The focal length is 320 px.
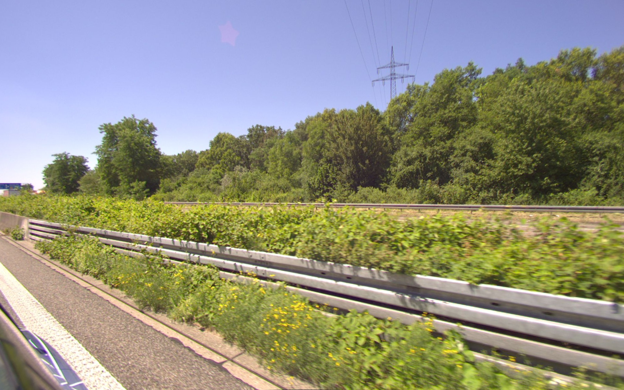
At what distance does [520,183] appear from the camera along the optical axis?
23.2 m

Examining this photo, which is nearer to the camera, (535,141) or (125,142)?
(535,141)

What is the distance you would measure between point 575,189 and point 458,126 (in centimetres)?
1189

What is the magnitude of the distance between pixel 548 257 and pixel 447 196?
21977 millimetres

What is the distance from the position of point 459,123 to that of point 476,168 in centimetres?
636

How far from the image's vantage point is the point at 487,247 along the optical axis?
10.2 ft

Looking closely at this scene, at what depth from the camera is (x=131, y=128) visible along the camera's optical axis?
236 ft

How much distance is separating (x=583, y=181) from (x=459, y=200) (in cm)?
699

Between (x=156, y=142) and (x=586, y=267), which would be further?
(x=156, y=142)

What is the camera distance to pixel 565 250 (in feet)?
9.56

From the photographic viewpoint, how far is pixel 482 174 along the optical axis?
23816 millimetres

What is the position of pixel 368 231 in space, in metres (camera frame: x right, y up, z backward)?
(0.70, -0.42, -3.75)

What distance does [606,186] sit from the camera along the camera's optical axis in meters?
19.3

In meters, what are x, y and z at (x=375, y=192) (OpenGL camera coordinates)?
(5.98, 0.12, -28.59)

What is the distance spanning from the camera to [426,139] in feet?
95.9

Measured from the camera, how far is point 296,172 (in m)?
45.3

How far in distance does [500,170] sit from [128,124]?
7354cm

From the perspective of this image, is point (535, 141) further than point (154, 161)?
No

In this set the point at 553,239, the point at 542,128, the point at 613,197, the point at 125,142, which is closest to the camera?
the point at 553,239

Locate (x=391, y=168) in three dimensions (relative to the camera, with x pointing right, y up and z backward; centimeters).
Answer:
(782, 229, -3004)

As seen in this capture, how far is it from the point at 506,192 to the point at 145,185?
6371cm

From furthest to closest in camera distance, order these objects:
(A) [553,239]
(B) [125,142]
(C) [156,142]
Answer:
(C) [156,142] → (B) [125,142] → (A) [553,239]

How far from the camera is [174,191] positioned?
62.8m
